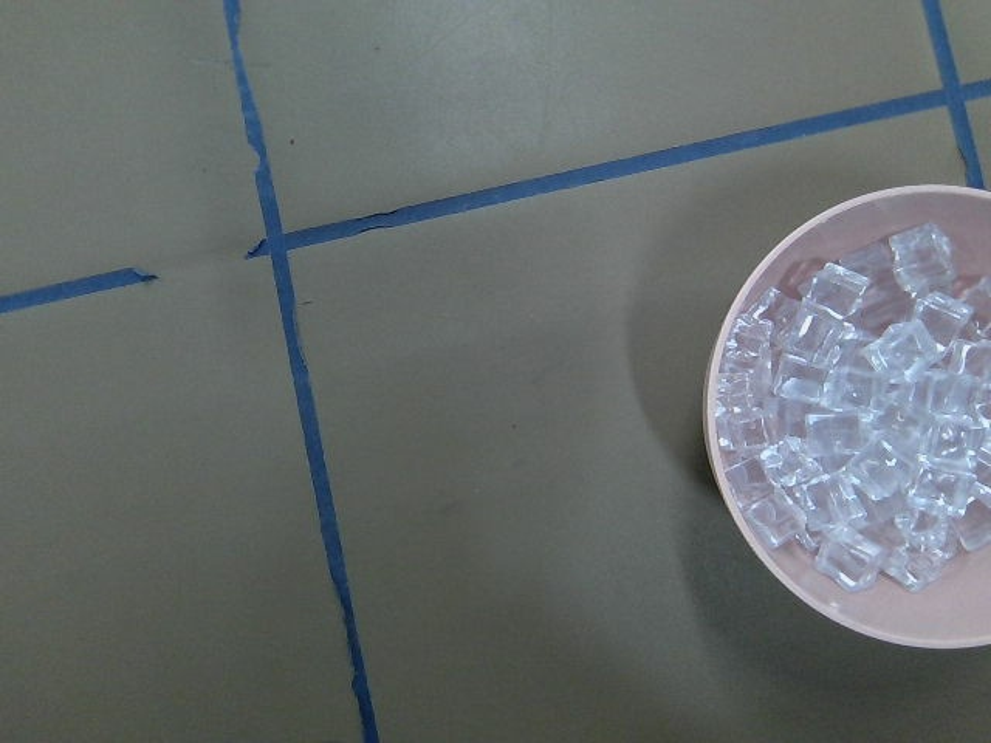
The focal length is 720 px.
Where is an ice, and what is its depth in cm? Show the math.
Pixel: (920, 248)
Opposite edges: (917, 228), (928, 292)
Size in the image = √((928 - 917)² + (292 - 228)²) = 65 px
Real size ≈ 3.3 cm
Depth = focal length · real size / size in the image = 720 · 3.3 / 65 = 36.6 cm
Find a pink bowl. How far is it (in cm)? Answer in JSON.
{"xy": [948, 615], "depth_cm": 32.8}
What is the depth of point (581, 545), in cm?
40.6
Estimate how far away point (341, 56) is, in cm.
42.5
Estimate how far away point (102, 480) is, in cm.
41.5
